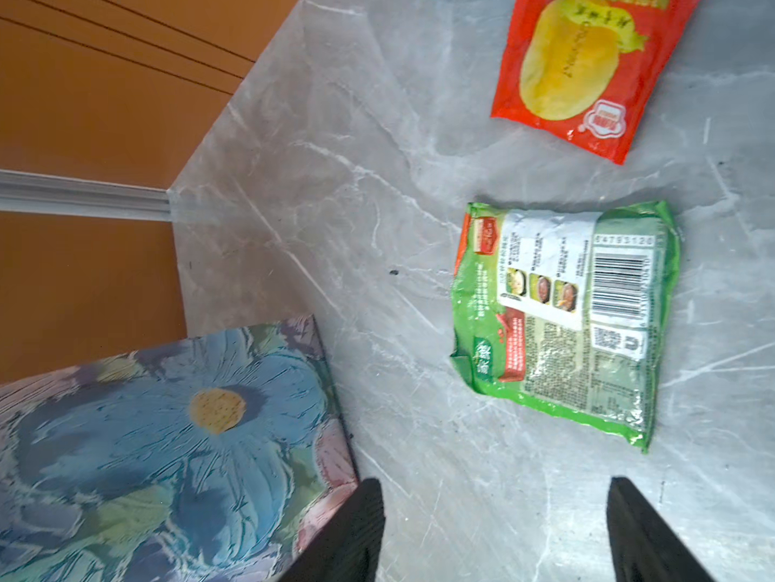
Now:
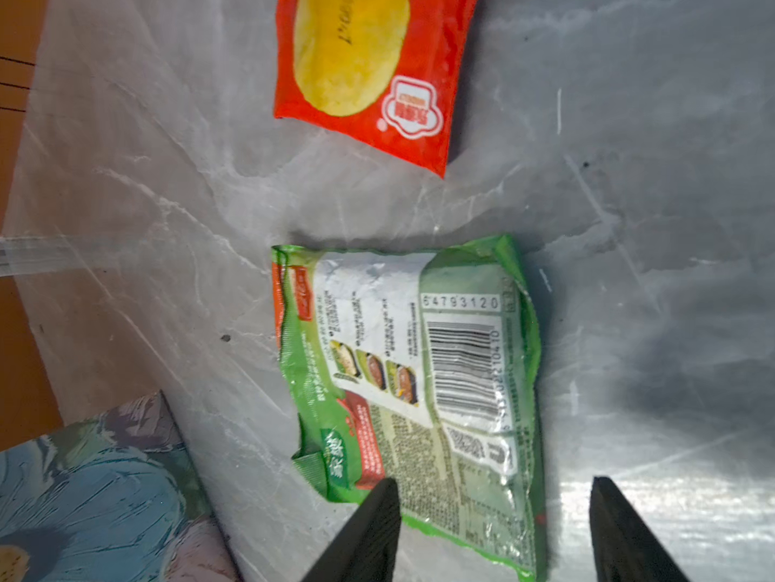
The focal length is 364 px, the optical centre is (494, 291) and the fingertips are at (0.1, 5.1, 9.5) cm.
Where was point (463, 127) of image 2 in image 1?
[636, 135]
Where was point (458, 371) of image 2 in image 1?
[612, 287]
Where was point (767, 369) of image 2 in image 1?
out of view
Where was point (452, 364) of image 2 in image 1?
[608, 282]
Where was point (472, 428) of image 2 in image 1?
[617, 325]
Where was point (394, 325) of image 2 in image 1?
[568, 255]
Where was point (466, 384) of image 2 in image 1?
[617, 295]
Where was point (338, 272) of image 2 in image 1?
[525, 220]
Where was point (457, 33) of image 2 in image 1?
[646, 78]
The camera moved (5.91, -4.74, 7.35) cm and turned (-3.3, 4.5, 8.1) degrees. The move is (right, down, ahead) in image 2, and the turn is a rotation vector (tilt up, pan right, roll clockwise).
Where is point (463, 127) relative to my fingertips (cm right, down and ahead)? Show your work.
Same point in image 1: (636, 135)
Lens distortion: small
With the camera's turn undone = (636, 135) rotated by (3.3, -4.5, -8.1) degrees = (583, 97)
Parallax in x = 583 - 463 = 120 px
Pixels from centre = 583 - 494 = 89 px
Depth = (focal length * move right - pixels from centre * move ahead) / parallax = (364 * 5.91 - 89 * 7.35) / 120 = (2151.24 - 654.15) / 120 = 1497.09 / 120 = 12.5 cm
Right of the camera: about -1.1 cm
Down from the camera: about -5.2 cm
Offset = (right, down, depth) - fingertips = (-1.1, -5.2, 12.5) - (0.1, 5.1, 9.5) = (-1.2, -10.3, 3.0) cm
Between the fingers? no
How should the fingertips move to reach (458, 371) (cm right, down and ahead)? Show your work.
Same point in image 1: (612, 287)
Lens distortion: small
With the camera's turn undone = (612, 287) rotated by (3.3, -4.5, -8.1) degrees = (578, 252)
Parallax in x = 578 - 458 = 120 px
Pixels from centre = 578 - 494 = 84 px
Depth = (focal length * move right - pixels from centre * move ahead) / parallax = (364 * 5.91 - 84 * 7.35) / 120 = (2151.24 - 617.4) / 120 = 1533.84 / 120 = 12.8 cm
Right of the camera: about -1.3 cm
Down from the camera: about 2.6 cm
Offset = (right, down, depth) - fingertips = (-1.3, 2.6, 12.8) - (0.1, 5.1, 9.5) = (-1.4, -2.5, 3.3) cm
Between the fingers? no
